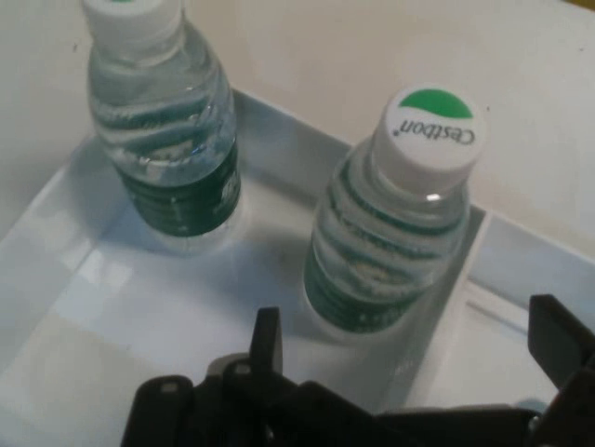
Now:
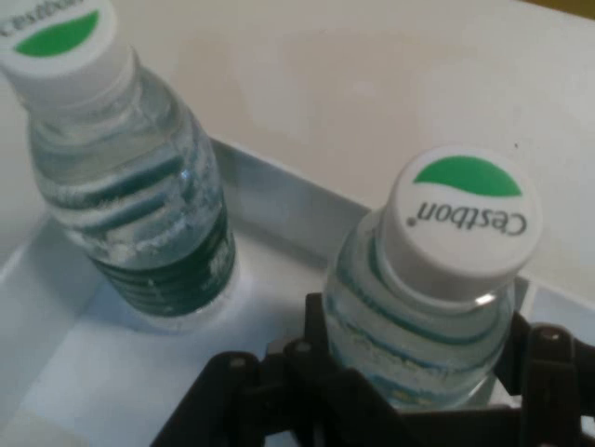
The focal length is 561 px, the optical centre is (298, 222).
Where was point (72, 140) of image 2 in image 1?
[128, 69]
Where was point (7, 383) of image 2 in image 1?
[42, 287]
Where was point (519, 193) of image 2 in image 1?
[470, 116]
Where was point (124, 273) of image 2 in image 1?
[151, 190]
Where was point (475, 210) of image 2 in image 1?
[440, 127]
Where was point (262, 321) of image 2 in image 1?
[260, 249]
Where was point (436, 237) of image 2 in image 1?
[410, 144]
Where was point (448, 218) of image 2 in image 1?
[421, 131]
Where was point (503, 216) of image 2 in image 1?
[458, 131]
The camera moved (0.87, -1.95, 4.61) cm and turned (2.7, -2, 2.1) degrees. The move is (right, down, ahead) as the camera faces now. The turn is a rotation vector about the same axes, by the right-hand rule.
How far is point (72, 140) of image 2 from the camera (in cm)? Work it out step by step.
Same point in image 1: (128, 69)
Lens distortion: small
Corrected for the turn = (128, 69) rotated by (-2.7, 2, -2.1) degrees = (146, 104)
Shift in x = 146 - 72 = 74 px
Pixels from centre = 146 - 298 = -152 px
Depth = (focal length × move right - pixels from centre × move ahead) / shift = (561 × 0.87 - (-152) × 4.61) / 74 = (488.07 - (-700.72)) / 74 = 1188.79 / 74 = 16.1 cm
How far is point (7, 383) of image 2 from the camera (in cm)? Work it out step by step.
Same point in image 1: (42, 287)
Lens distortion: small
Corrected for the turn = (42, 287) rotated by (-2.7, 2, -2.1) degrees = (67, 322)
Shift in y = 322 - 383 = -61 px
Pixels from centre = 322 - 222 = 100 px
Depth = (focal length × move down - pixels from centre × move ahead) / shift = (561 × (-1.95) - 100 × 4.61) / (-61) = (-1093.95 - 461) / (-61) = -1554.95 / (-61) = 25.5 cm
